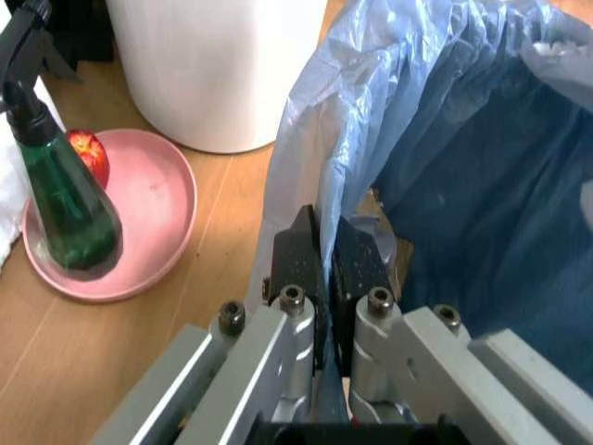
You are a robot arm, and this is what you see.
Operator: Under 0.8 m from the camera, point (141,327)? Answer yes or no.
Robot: yes
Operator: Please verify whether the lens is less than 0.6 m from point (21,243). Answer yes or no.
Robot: yes
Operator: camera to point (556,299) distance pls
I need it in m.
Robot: about 0.207 m
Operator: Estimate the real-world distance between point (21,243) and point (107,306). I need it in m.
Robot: about 0.130 m
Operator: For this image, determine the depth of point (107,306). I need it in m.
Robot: about 0.383 m
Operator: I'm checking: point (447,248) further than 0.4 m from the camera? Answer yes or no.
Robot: no
